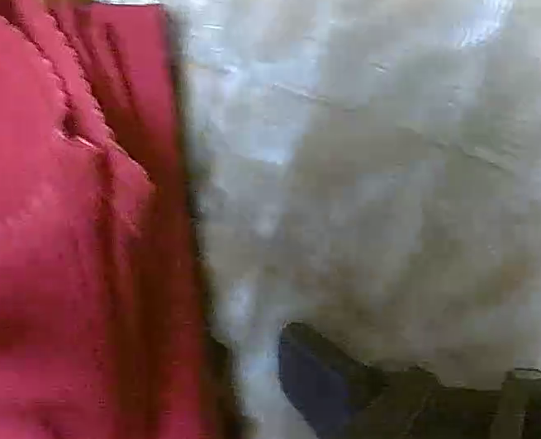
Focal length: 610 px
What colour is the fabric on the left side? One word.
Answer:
Red
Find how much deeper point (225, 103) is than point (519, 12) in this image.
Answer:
Roughly 4.6 centimeters.
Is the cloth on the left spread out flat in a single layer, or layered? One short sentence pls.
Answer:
It looks layered, with one edge lying over another.
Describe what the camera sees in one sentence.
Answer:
A blurry close view of red fabric with a scalloped edge on the left, a pale shiny mottled surface, and part of a dark gripper at the bottom right.
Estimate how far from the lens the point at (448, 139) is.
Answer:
Roughly 12.9 centimeters.
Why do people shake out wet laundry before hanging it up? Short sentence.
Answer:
Shaking it out loosens creases so it dries with fewer wrinkles.
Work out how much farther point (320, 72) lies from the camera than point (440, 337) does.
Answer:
Roughly 2.1 centimeters.
